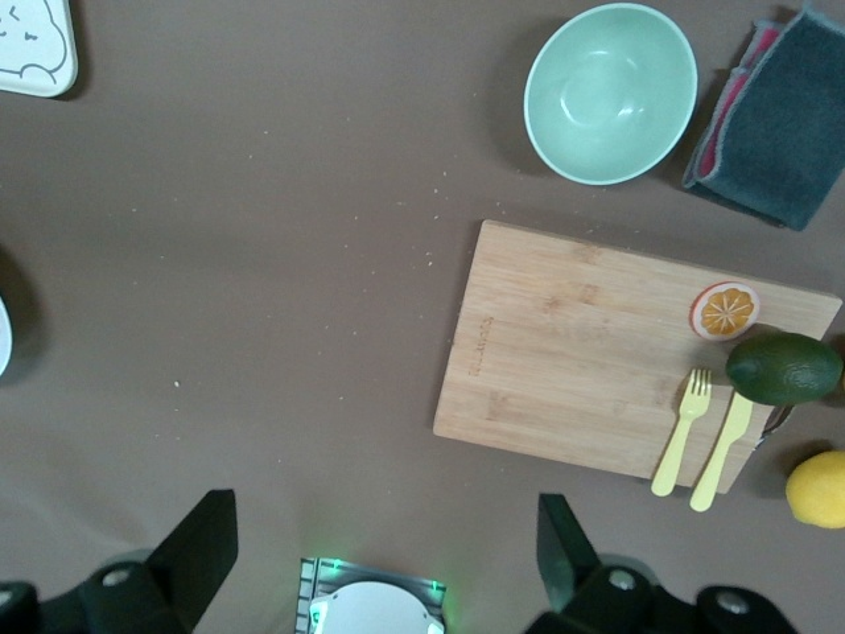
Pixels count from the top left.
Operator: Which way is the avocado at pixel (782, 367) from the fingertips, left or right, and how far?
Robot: Best guess: 30.9 cm right.
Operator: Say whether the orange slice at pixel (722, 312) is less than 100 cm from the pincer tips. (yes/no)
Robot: Yes.
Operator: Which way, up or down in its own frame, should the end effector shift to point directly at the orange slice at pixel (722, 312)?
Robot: Go up.
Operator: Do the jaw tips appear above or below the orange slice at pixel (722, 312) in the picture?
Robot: In the picture, the jaw tips are below the orange slice at pixel (722, 312).
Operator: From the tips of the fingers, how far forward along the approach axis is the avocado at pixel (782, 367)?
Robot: That'd be 25.4 cm.
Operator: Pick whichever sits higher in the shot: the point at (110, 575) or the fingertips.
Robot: In the shot, the fingertips appear higher than the point at (110, 575).
